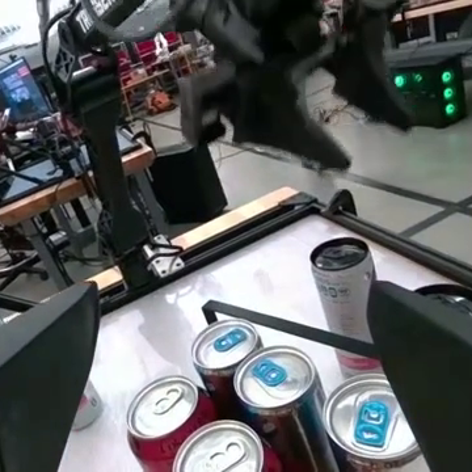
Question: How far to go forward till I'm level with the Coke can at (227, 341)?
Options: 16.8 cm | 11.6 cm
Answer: 16.8 cm

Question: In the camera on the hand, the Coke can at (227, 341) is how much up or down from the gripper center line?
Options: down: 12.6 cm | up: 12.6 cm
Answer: down: 12.6 cm

